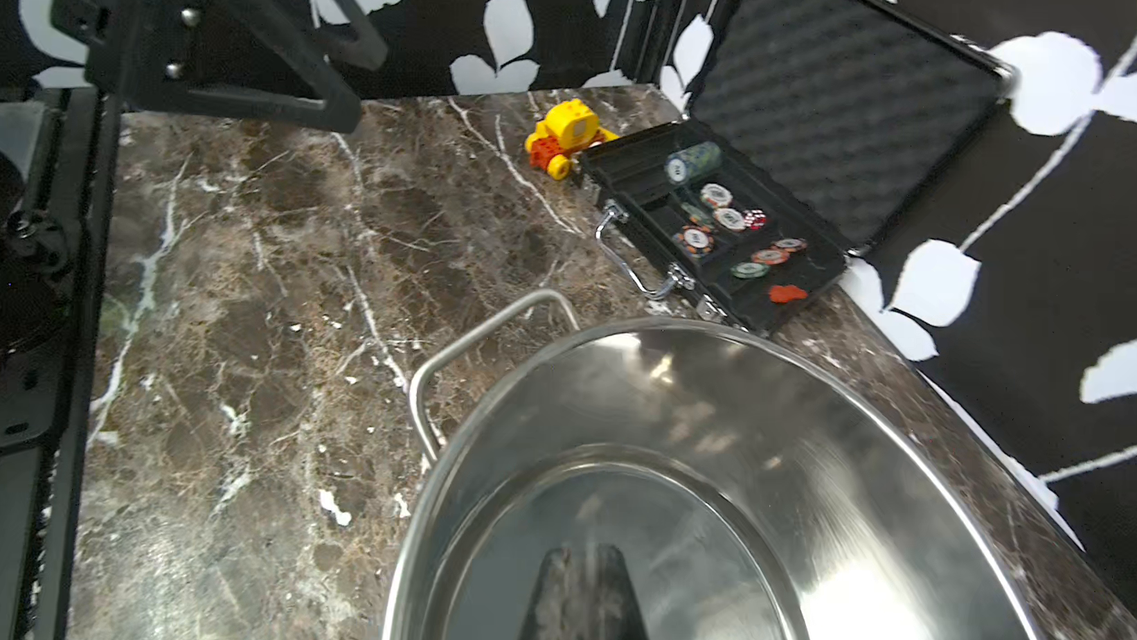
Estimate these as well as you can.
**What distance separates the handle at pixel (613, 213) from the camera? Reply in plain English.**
The image puts the handle at pixel (613, 213) at a depth of 20.5 inches.

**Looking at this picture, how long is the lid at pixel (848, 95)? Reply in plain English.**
Taking its longest dimension, the lid at pixel (848, 95) measures about 11.3 inches.

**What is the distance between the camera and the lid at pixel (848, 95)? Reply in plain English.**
The camera is separated from the lid at pixel (848, 95) by 19.8 inches.

